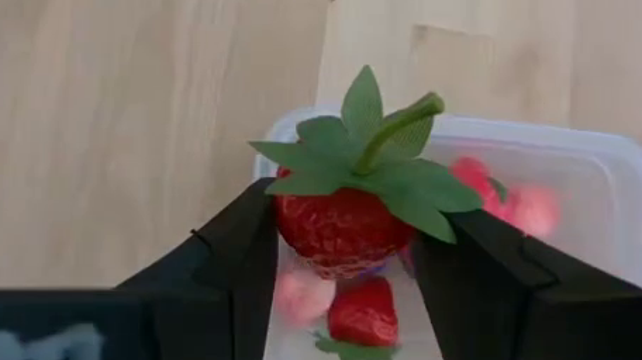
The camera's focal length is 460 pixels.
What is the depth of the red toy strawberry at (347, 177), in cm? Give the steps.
Physical size ≈ 3.1 cm
Opposite edges: (276, 205), (423, 149)
Size in the image = √((423 - 276)² + (205 - 149)²) = 157 px
Distance = focal length × physical size / size in the image = 460 × 3.1 / 157 = 9.1 cm
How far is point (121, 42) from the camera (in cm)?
22.6
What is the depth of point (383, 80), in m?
0.240
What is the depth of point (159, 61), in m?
0.228
